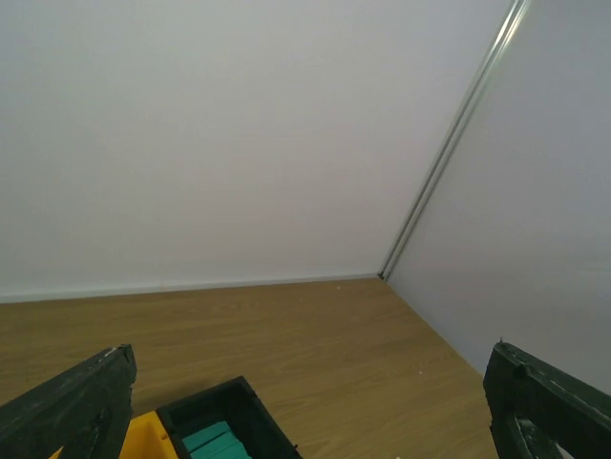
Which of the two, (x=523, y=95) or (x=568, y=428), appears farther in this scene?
(x=523, y=95)

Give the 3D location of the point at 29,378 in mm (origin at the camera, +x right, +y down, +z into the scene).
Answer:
(-359, 189, 484)

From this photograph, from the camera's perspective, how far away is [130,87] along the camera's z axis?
52.7 centimetres

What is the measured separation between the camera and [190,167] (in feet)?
2.093

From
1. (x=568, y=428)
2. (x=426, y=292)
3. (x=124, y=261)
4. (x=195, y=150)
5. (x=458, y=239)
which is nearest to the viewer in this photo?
(x=568, y=428)

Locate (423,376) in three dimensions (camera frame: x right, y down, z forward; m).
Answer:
(0.240, 0.287, 0.751)

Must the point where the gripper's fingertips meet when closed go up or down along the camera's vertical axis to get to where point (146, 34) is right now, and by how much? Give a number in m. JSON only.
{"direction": "up", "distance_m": 0.303}

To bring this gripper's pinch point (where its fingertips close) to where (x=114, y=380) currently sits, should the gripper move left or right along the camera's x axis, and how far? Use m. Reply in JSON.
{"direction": "left", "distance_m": 0.045}

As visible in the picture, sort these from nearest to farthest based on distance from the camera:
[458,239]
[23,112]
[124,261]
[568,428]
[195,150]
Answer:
[568,428]
[23,112]
[195,150]
[124,261]
[458,239]

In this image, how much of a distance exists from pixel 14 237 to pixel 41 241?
0.111ft

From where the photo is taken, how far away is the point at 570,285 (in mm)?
731

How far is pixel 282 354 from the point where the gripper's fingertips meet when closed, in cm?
61.0

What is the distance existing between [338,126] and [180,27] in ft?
1.120

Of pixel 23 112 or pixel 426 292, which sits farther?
pixel 426 292

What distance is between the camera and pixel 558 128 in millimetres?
753

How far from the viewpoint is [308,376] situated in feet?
2.136

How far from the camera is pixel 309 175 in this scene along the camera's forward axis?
30.67 inches

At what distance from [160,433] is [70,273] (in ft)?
1.195

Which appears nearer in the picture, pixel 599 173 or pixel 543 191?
pixel 599 173

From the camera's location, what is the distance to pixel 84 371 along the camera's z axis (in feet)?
0.259

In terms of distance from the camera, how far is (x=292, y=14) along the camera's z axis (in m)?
0.584

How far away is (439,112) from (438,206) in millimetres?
239

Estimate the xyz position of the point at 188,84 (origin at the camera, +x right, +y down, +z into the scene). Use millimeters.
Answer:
(-175, -225, 564)

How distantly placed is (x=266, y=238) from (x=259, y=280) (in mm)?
108

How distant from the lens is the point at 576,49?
722mm

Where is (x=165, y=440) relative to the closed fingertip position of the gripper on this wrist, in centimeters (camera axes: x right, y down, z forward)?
(-14.8, 18.6, 30.0)

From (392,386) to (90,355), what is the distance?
516 mm
